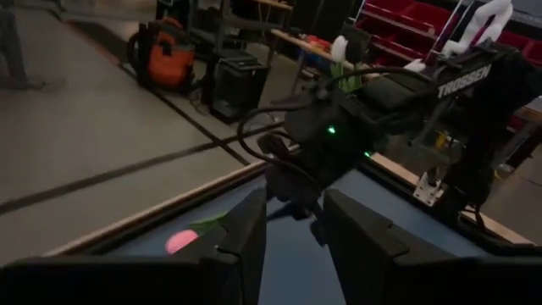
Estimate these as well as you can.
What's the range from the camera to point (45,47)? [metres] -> Roughly 2.75 m.
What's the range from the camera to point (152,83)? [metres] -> Roughly 2.72 m.
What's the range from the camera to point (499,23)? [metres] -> Roughly 1.93 m.
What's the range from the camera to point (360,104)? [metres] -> Roughly 0.34 m.
